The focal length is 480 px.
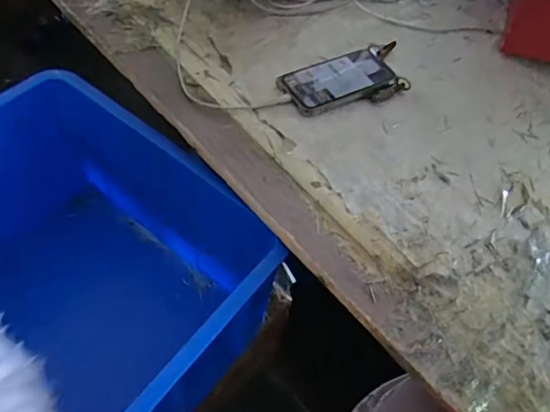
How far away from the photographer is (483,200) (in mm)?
549

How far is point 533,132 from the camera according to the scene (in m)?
0.62

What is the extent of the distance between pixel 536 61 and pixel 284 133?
0.42 meters

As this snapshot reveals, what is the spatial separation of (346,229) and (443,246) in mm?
105

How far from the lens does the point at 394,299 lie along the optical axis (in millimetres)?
474

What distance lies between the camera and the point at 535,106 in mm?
650

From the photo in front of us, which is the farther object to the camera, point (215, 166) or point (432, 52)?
point (432, 52)

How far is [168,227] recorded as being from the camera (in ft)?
2.34

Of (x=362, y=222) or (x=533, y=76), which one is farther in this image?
(x=533, y=76)

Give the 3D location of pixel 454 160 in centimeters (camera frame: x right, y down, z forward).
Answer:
(21.6, -5.4, 57.4)

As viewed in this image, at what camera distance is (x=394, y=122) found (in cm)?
59.7

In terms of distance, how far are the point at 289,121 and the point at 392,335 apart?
0.896ft

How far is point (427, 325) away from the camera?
1.511ft

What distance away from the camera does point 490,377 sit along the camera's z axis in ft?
1.43

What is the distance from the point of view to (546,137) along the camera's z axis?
61.7 cm

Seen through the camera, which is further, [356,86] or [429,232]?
[356,86]

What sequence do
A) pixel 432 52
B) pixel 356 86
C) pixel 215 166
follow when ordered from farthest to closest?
pixel 432 52
pixel 356 86
pixel 215 166

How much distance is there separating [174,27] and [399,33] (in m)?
0.33

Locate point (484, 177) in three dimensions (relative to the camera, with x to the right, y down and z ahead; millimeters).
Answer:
(248, -33, 566)

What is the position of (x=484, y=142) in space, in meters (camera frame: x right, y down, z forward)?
(0.264, -0.080, 0.600)

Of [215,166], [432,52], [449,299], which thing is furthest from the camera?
[432,52]

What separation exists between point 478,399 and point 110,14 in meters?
0.63

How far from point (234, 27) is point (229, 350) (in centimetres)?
44.3
